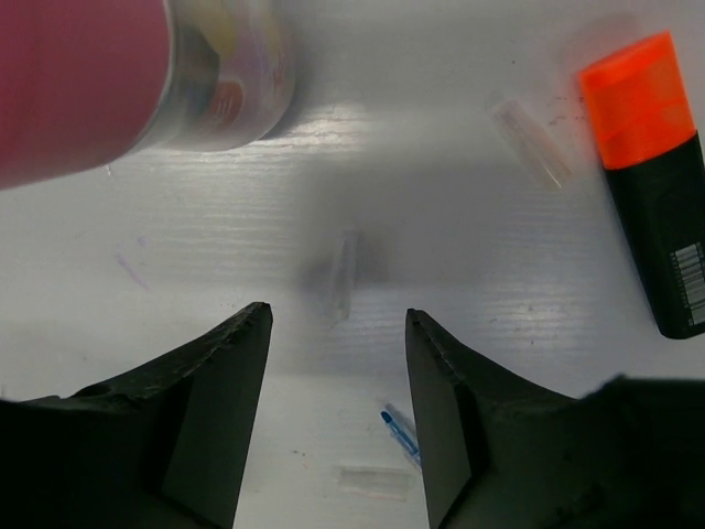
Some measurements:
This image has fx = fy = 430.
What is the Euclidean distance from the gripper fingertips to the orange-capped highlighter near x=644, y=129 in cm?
approx. 11.3 centimeters

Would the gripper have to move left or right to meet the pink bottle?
left

